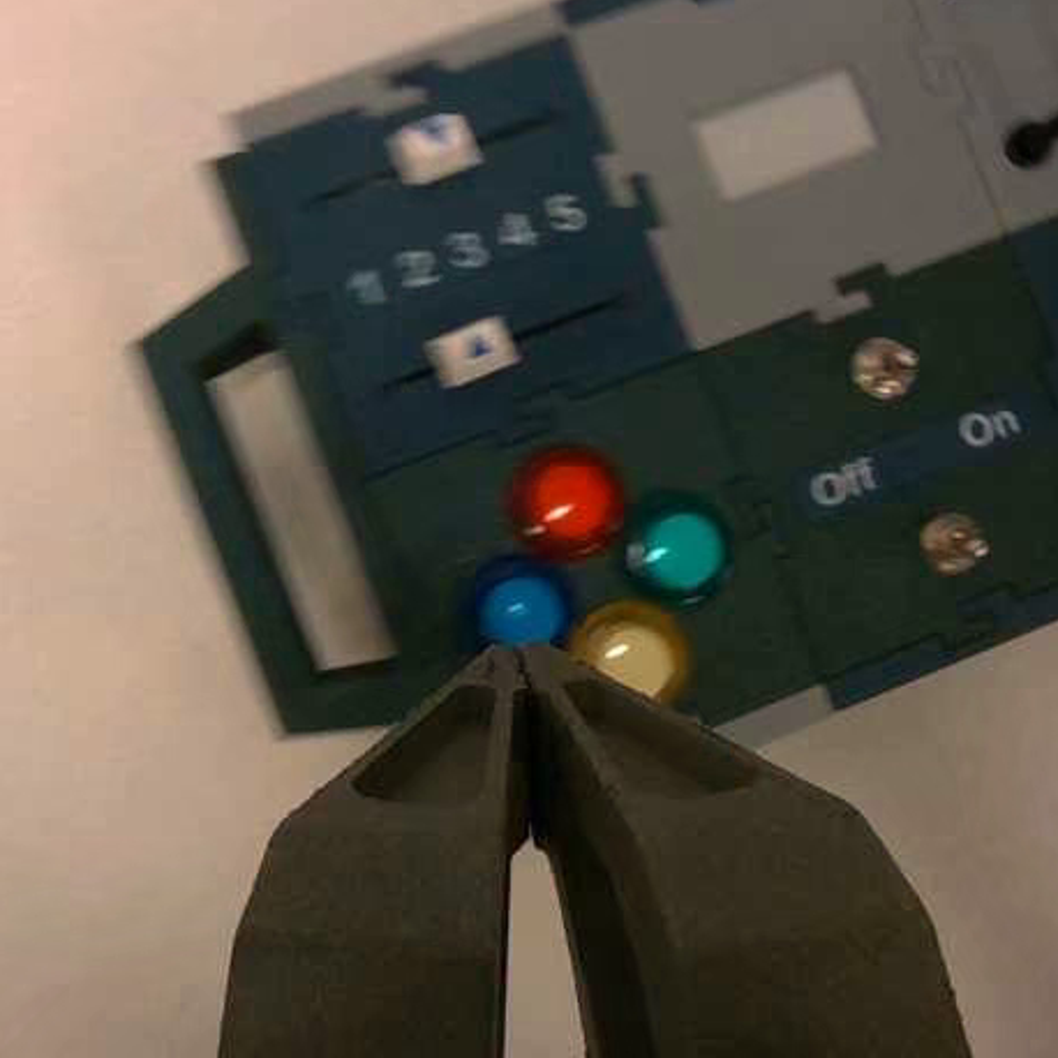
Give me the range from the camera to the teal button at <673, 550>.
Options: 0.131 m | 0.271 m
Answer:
0.271 m
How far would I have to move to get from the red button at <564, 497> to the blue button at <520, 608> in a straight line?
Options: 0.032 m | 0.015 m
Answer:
0.032 m
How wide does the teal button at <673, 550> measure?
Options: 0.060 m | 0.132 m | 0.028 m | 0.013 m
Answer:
0.028 m
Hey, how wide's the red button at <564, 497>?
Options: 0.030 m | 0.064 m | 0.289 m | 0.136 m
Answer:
0.030 m
